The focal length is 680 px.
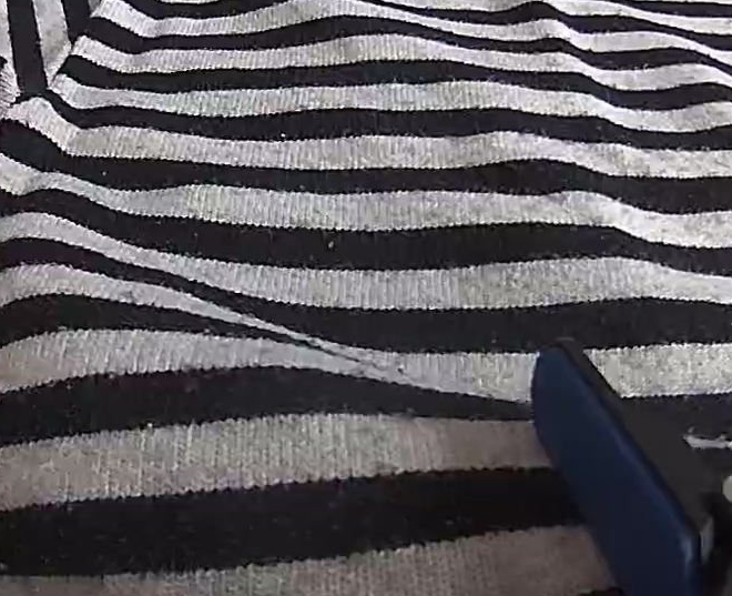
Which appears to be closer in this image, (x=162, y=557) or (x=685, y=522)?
(x=685, y=522)

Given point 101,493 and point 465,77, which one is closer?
point 101,493

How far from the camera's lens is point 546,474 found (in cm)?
11.8

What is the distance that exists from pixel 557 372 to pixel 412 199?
10.5 cm

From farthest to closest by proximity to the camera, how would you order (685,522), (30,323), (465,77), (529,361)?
1. (465,77)
2. (529,361)
3. (30,323)
4. (685,522)

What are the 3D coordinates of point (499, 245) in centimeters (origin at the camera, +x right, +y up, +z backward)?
(4.0, 1.4, -19.9)

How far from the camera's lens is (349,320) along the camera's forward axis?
18.8 centimetres

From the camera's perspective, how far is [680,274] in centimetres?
19.2

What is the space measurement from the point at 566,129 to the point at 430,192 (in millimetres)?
58

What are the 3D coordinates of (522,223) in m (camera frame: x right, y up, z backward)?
(0.048, 0.021, -0.203)

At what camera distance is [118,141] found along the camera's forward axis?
22.8 centimetres

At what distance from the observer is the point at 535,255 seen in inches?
7.72

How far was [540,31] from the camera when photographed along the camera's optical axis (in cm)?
27.4

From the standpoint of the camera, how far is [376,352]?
18.2 cm

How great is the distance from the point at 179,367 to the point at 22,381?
39 mm

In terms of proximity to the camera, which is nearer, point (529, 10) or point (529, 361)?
point (529, 361)

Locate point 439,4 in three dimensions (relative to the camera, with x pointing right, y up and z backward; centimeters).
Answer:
(3.7, 13.2, -29.1)

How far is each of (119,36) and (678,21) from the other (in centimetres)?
27.1

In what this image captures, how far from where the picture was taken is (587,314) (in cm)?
18.4

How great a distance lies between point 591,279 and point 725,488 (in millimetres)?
114

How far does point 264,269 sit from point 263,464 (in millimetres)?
91

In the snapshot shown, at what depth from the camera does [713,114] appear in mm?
241

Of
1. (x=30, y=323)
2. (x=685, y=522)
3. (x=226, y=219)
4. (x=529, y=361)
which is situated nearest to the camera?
(x=685, y=522)
